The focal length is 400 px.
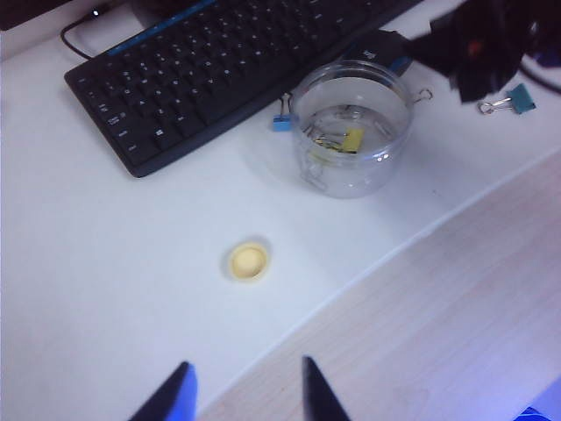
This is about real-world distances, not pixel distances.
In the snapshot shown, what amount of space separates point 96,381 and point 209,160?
0.209 metres

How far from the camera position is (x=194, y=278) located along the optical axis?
33.4 cm

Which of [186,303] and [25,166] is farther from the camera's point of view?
[25,166]

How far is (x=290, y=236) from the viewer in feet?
1.134

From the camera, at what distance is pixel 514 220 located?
40.1 cm

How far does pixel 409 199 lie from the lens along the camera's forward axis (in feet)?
1.161

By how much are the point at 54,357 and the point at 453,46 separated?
1.226ft

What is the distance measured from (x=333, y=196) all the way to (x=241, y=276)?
10.8 centimetres

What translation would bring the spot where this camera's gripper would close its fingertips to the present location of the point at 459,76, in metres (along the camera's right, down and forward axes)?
(0.115, -0.121, 0.152)

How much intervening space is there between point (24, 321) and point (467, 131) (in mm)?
424

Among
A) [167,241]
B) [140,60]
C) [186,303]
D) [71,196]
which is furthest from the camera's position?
[140,60]

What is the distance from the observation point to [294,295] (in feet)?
1.060

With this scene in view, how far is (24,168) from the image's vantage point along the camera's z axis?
0.394 m

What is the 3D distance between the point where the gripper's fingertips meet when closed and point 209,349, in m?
0.230

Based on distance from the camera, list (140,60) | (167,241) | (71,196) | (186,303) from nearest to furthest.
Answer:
1. (186,303)
2. (167,241)
3. (71,196)
4. (140,60)

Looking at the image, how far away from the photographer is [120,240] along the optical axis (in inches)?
13.91

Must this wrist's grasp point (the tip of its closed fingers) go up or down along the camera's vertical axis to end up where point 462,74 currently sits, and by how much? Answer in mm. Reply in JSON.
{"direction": "up", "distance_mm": 122}

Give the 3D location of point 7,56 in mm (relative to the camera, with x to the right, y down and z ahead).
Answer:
(-328, -181, 464)

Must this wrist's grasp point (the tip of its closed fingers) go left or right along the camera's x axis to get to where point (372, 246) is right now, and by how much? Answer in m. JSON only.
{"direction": "right", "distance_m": 0.081}

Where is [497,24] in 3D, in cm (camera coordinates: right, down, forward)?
(12.4, -11.0, 23.6)

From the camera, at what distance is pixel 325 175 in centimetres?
32.8

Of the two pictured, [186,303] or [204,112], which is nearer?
[186,303]

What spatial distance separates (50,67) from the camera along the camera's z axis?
0.455m

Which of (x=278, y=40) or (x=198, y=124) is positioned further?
(x=278, y=40)

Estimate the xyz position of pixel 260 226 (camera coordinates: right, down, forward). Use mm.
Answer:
(-24, 13, 351)

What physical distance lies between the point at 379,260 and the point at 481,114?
18.4cm

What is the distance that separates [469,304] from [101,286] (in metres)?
0.326
